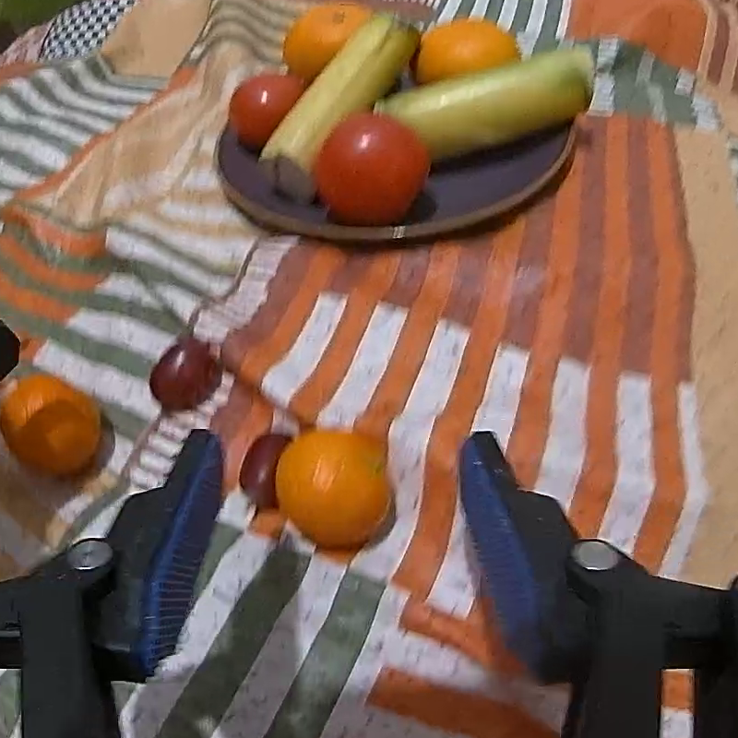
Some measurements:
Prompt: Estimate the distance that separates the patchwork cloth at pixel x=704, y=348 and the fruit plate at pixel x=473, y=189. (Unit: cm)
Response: 12.2 cm or so.

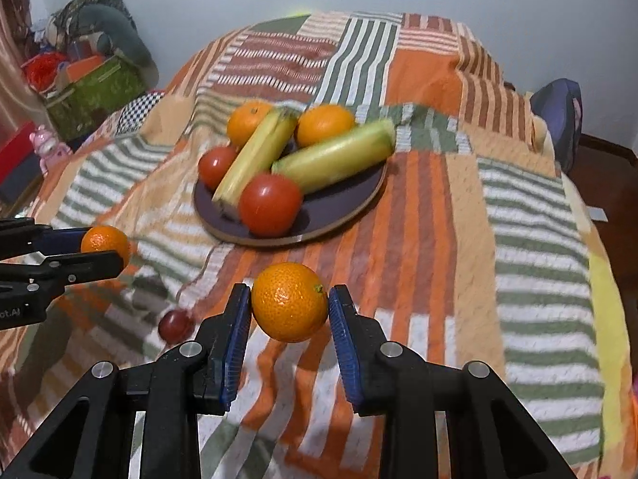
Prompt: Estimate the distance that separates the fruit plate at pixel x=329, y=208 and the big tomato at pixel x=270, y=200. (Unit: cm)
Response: 5.3 cm or so.

